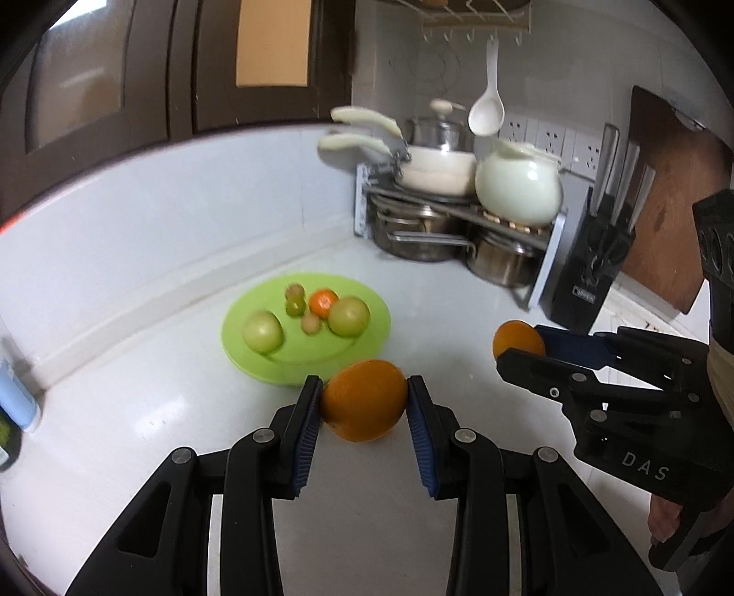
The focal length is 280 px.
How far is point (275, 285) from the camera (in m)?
0.424
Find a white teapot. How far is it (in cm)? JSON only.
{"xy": [518, 179], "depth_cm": 33.8}
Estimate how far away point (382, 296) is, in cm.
44.4
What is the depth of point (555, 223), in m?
0.324
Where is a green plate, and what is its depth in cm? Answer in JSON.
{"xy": [322, 355], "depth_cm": 33.2}
